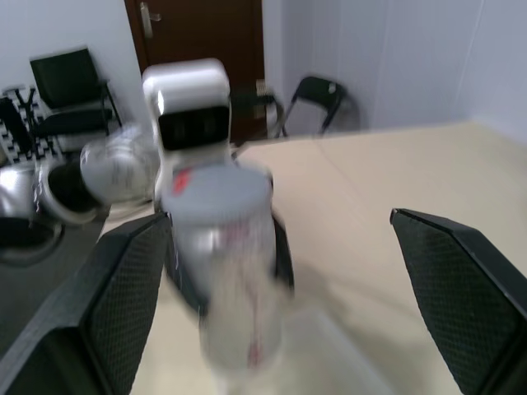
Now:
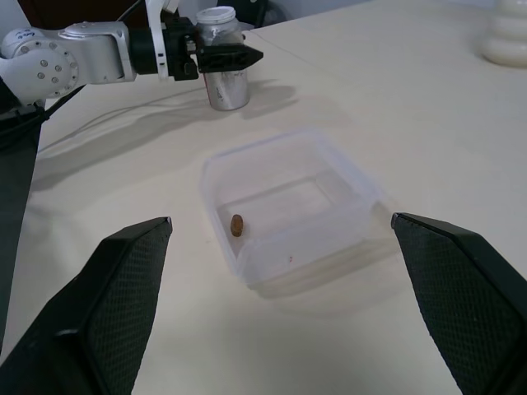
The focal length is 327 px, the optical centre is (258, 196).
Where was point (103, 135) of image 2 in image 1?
hidden
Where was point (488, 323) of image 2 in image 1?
on the gripper
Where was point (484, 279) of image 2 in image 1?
on the gripper
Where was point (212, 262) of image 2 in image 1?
out of view
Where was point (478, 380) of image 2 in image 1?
on the gripper
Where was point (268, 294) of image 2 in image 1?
out of view
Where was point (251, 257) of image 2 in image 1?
out of view
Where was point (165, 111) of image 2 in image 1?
hidden
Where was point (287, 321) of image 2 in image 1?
out of view
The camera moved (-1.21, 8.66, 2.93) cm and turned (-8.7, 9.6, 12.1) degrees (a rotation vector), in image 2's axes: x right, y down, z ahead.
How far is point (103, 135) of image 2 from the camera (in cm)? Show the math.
Match in image 1: hidden, so can't triangulate
Depth by eye: about 42.4 cm
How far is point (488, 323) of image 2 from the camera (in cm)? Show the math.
Match in image 1: it moves with the camera, so can't triangulate
Depth by eye: about 6.2 cm
